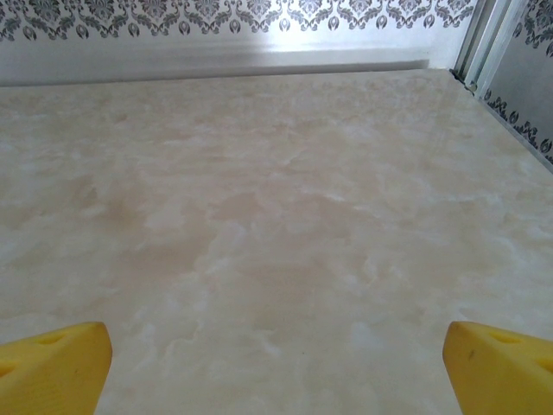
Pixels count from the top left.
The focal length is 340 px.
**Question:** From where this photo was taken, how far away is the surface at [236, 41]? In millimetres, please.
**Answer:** Maybe 414 mm.

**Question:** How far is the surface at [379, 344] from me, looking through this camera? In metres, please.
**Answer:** It's roughly 0.176 m from the lens.

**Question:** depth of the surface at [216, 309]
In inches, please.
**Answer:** I'd estimate 7.5 in.

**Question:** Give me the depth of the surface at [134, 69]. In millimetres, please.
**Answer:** Roughly 425 mm.

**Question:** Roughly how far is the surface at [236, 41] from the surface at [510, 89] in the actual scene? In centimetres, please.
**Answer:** The distance is about 33.8 cm.

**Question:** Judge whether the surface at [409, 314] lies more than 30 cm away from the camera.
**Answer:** no

